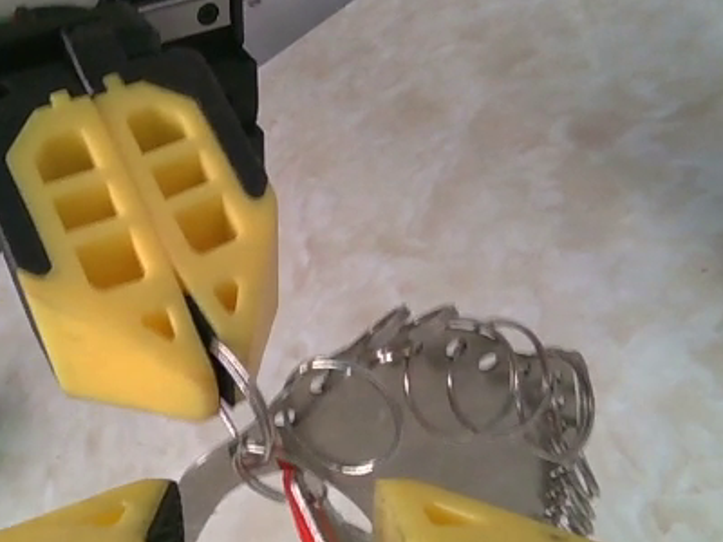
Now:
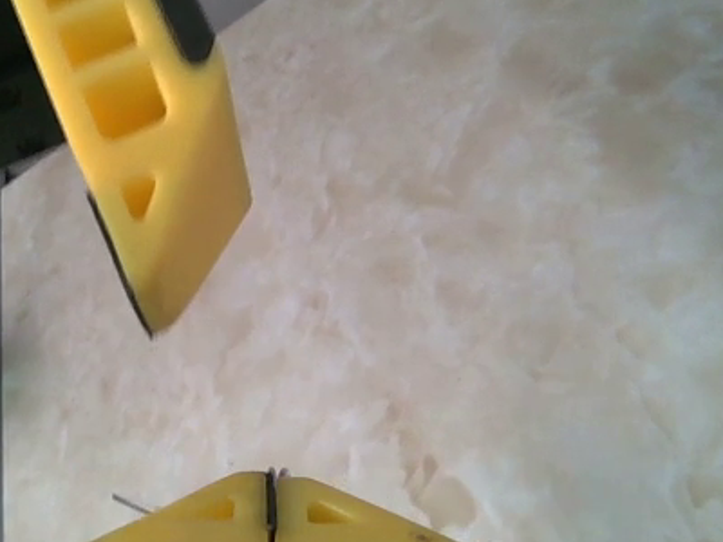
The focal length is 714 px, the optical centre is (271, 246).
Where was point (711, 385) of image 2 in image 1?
[671, 414]
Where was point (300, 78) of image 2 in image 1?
[281, 144]
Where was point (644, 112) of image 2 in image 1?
[600, 165]
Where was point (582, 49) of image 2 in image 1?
[542, 110]
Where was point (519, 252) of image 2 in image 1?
[488, 296]
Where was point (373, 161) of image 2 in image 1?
[350, 218]
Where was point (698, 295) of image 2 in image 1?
[656, 330]
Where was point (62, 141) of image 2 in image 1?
moved
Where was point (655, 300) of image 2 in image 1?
[616, 336]
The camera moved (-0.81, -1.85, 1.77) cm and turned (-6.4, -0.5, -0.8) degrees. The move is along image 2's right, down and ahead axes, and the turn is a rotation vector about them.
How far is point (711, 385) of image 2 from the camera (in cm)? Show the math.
Same point in image 1: (671, 414)
Lens distortion: small
With the camera's turn undone = (671, 414) rotated by (6.4, 0.5, 0.8) degrees = (669, 338)
Parallax in y = 338 - 385 = -47 px
Pixels from centre = 338 - 246 = 92 px
Depth = (focal length · move down - pixels from centre · move ahead) / parallax = (714 · (-1.85) - 92 · 1.77) / (-47) = (-1320.9 - 162.84) / (-47) = -1483.74 / (-47) = 31.6 cm
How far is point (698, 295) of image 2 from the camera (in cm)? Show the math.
Same point in image 1: (656, 330)
Lens distortion: small
With the camera's turn undone = (656, 330) rotated by (6.4, 0.5, 0.8) degrees = (661, 255)
Parallax in y = 255 - 295 = -40 px
Pixels from centre = 255 - 246 = 9 px
Depth = (focal length · move down - pixels from centre · move ahead) / parallax = (714 · (-1.85) - 9 · 1.77) / (-40) = (-1320.9 - 15.93) / (-40) = -1336.83 / (-40) = 33.4 cm
